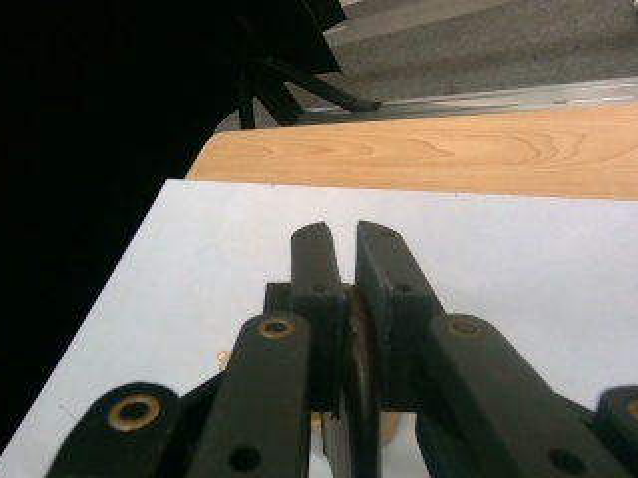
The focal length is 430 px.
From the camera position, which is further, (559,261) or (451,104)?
(451,104)

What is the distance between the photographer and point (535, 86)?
3.944 ft

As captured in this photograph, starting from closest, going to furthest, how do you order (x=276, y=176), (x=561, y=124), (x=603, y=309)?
1. (x=603, y=309)
2. (x=561, y=124)
3. (x=276, y=176)

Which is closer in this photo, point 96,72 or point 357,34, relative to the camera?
point 96,72

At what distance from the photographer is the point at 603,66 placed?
3.723 feet

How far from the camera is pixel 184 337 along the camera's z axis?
41.5cm

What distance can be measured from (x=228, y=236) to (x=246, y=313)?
104 mm

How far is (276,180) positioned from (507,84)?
40.53 inches

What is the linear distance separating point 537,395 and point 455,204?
295 mm

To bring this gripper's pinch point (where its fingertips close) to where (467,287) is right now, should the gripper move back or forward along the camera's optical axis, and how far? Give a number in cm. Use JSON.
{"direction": "forward", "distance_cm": 18.8}

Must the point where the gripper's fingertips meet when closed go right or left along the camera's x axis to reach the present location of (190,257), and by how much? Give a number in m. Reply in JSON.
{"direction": "left", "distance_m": 0.147}

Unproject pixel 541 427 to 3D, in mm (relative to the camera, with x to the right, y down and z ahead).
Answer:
(26, 22, 52)

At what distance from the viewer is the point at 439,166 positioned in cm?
39.4

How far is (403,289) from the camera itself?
0.083 m

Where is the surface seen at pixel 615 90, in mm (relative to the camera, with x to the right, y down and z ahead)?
(723, -364, 1081)

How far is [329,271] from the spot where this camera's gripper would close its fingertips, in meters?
0.023

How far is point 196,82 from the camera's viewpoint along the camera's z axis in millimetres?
1351

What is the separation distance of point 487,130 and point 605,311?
0.633 ft

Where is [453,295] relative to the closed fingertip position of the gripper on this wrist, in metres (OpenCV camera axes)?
(0.088, 0.033, 0.190)

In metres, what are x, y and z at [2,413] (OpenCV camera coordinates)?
(-0.751, 0.415, 0.994)

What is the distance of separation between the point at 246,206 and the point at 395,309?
0.404 m

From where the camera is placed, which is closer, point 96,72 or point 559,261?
point 559,261

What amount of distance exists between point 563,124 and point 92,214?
111.2 centimetres

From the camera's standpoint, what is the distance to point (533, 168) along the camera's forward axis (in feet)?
1.136

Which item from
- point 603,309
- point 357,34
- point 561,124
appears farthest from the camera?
point 357,34

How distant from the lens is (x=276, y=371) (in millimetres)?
62

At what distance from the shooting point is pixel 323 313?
0.266ft
